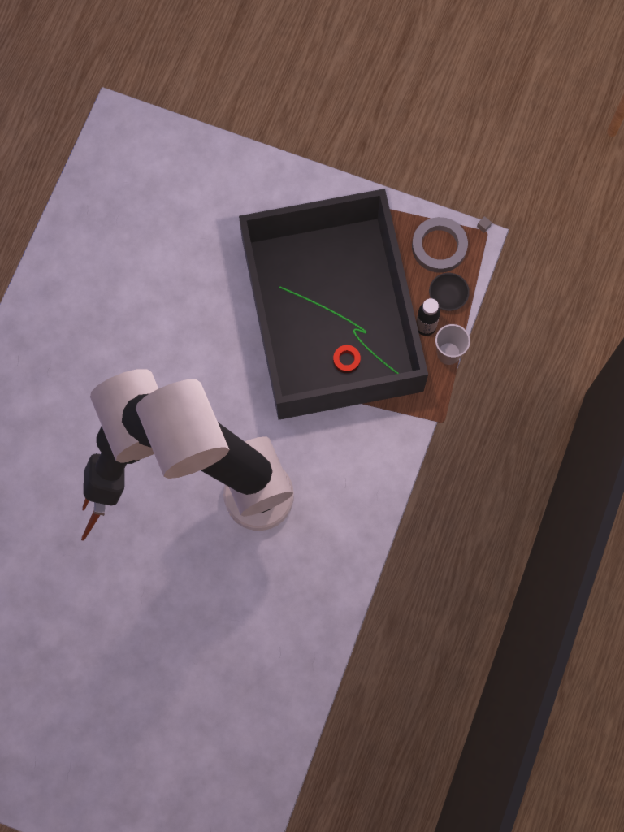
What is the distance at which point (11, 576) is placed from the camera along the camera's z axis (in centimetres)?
266.7

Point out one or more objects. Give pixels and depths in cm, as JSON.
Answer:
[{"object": "bottle", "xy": [428, 317], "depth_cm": 269.9}, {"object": "bowl", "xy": [449, 291], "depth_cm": 281.4}]

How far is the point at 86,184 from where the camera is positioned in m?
2.885

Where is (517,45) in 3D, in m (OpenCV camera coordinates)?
(0.593, -1.065, 3.921)

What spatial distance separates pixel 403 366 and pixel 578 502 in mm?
486

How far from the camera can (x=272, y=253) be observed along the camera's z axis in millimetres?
2837

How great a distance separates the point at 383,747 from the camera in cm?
340.8

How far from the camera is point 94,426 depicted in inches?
108.09

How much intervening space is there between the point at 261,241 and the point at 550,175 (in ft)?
4.198

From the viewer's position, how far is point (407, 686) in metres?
3.447

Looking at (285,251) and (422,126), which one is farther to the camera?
(422,126)

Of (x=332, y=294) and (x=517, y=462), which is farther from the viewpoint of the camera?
(x=517, y=462)

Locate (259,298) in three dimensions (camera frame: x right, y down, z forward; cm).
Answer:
(-10.3, -23.2, 268.7)

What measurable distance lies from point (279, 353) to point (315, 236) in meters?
0.268

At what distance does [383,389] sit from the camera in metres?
2.684

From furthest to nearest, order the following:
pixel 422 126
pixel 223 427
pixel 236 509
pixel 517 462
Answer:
pixel 422 126
pixel 517 462
pixel 236 509
pixel 223 427

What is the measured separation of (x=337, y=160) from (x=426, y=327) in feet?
4.007

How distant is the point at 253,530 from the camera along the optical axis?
8.808 feet
